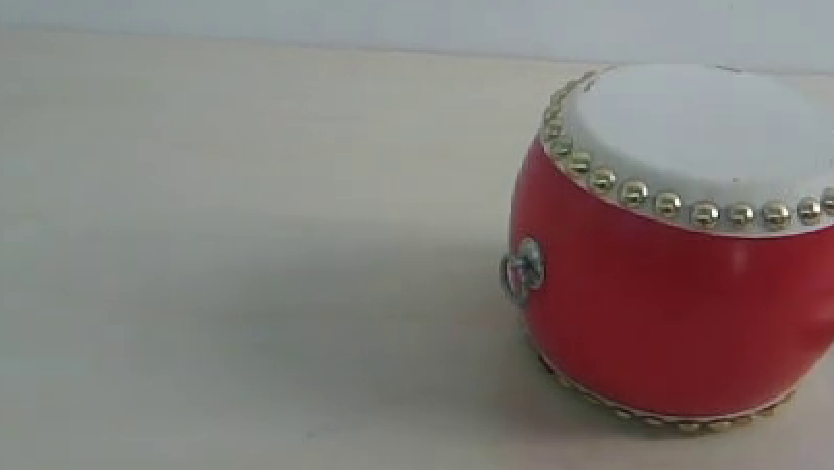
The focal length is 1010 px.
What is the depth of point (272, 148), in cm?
55.8
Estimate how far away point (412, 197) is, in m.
0.529
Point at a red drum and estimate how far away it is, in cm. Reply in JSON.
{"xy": [683, 268], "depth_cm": 34.4}
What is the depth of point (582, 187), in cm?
35.5
